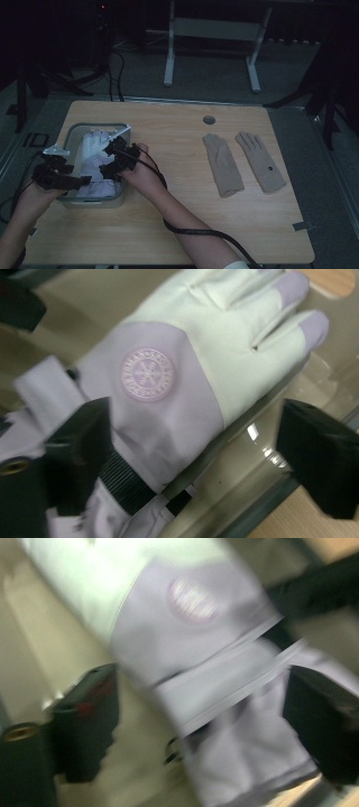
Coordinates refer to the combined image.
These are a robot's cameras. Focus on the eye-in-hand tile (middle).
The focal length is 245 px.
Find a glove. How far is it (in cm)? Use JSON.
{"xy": [168, 381], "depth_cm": 13.2}
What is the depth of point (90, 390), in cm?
13.5
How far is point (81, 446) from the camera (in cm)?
6.5
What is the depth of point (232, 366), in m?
0.133
